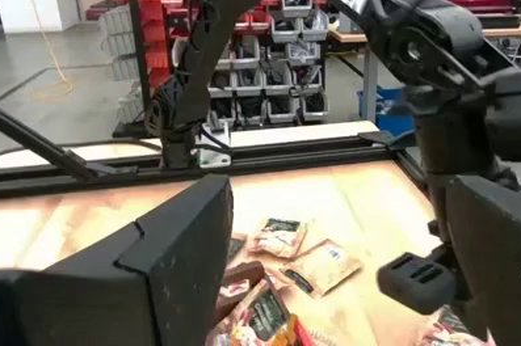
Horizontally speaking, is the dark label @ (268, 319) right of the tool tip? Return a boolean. false
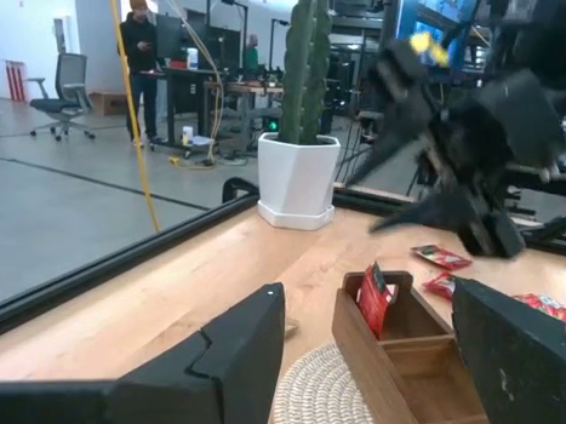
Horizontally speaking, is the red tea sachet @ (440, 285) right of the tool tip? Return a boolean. true
